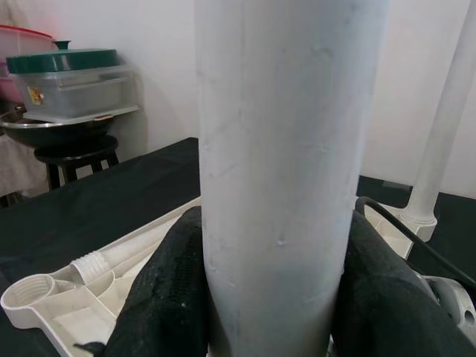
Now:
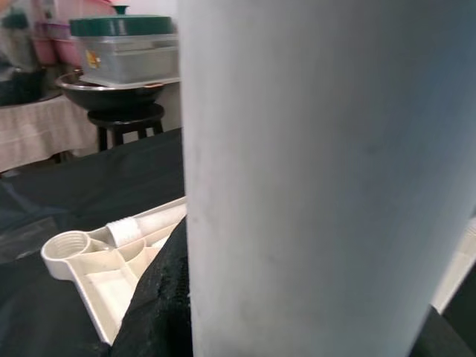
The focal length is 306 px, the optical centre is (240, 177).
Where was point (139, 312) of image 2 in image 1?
on the gripper
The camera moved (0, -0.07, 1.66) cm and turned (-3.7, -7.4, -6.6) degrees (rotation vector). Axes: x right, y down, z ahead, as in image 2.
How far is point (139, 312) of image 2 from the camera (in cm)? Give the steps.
In image 1: it moves with the camera, so can't triangulate
Depth ≈ 6.2 cm
